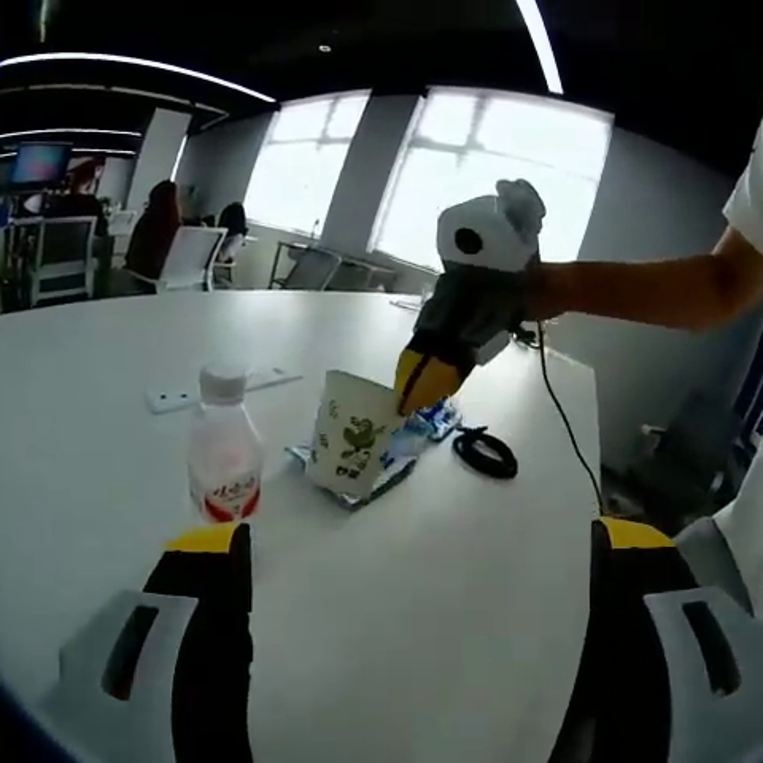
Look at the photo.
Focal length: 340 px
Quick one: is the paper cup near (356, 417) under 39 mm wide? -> No
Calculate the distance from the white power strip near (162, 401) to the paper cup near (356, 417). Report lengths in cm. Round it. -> Around 36 cm
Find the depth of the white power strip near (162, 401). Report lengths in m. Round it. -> Around 0.38 m
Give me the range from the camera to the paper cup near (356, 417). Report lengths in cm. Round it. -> Around 22 cm
